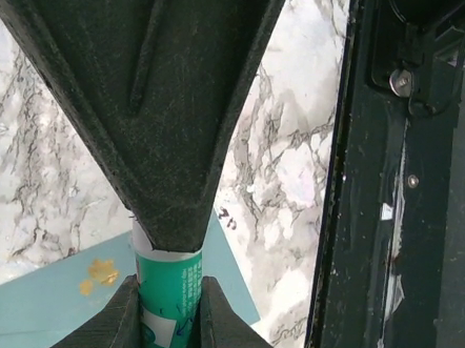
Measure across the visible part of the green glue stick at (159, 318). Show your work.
Actual size ~ 1.3 cm
Edges: (141, 320), (194, 316)
Apparent size = sqrt((194 - 141)**2 + (320 - 316)**2) = 53 px
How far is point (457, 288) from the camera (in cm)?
40.7
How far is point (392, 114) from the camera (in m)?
0.40
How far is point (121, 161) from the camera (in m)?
0.09
